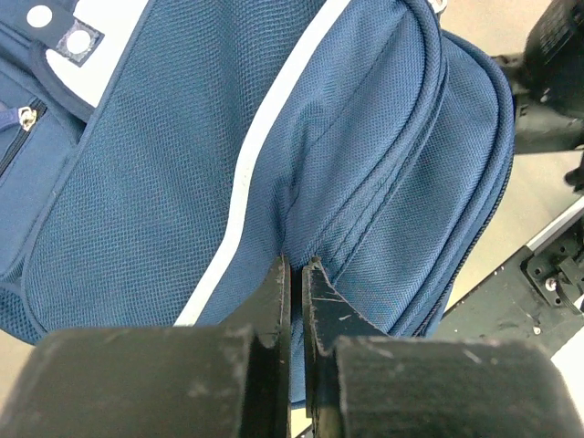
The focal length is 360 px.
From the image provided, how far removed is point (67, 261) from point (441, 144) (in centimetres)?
16.7

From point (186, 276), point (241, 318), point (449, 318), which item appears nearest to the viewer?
point (241, 318)

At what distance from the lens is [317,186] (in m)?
0.127

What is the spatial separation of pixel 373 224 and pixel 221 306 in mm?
72

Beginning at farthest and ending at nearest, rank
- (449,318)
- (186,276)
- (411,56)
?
(449,318) > (186,276) > (411,56)

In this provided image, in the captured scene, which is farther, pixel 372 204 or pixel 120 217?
pixel 120 217

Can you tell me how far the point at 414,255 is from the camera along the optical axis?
129 millimetres

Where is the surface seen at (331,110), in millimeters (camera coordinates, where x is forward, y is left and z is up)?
(132, -13, 40)

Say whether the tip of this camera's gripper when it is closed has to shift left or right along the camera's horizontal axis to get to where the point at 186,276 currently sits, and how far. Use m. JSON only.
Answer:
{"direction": "left", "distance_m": 0.047}

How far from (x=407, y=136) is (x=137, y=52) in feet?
0.400

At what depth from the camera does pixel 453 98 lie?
13.1cm

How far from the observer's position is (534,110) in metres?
0.180

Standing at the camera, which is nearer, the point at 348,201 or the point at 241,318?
the point at 241,318

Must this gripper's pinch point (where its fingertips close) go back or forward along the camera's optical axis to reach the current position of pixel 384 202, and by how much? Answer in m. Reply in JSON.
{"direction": "back", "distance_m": 0.027}

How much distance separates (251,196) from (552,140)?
17.0 cm

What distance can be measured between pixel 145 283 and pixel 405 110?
4.86 inches

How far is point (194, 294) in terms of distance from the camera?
14.7cm

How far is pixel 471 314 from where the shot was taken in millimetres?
383

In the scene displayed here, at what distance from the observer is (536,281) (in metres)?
0.389

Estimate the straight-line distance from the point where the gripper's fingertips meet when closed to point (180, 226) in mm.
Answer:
53

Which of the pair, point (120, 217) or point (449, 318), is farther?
point (449, 318)

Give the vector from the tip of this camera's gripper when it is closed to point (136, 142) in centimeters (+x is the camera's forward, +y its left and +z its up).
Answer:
(0.7, 7.1, 5.3)

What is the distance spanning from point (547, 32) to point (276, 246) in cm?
14.9

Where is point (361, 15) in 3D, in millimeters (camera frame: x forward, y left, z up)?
(123, -23, 71)

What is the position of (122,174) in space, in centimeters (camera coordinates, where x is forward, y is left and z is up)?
(15.6, 7.6, 2.0)

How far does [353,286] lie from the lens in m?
0.133

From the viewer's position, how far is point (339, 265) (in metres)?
0.129
